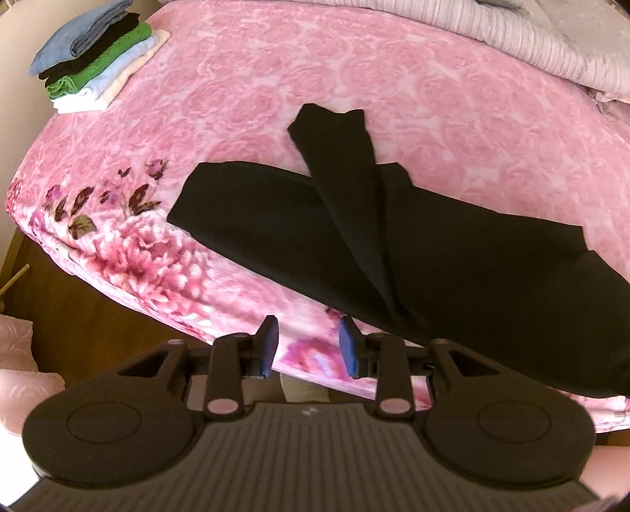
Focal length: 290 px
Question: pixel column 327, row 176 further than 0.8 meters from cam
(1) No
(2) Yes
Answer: (1) No

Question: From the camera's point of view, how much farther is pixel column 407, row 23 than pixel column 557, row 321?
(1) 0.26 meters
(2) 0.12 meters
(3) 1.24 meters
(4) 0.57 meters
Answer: (1) 0.26 meters

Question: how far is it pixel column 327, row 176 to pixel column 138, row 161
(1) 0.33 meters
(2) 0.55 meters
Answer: (1) 0.33 meters

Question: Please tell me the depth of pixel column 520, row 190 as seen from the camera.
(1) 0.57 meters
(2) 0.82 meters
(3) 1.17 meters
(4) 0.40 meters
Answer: (4) 0.40 meters

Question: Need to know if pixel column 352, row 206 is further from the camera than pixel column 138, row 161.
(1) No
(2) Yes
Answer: (1) No

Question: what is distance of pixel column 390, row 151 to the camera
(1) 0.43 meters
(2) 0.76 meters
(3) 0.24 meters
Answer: (1) 0.43 meters

